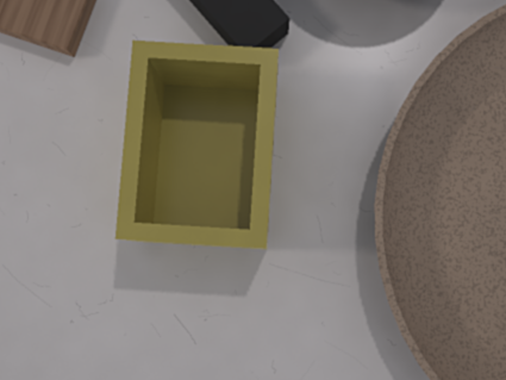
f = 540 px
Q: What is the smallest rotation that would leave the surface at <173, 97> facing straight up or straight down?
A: 0°
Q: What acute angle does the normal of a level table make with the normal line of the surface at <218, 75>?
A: 90°
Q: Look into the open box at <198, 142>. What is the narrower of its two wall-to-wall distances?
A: 5.5 cm
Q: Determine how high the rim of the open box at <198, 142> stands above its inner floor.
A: 4.2 cm
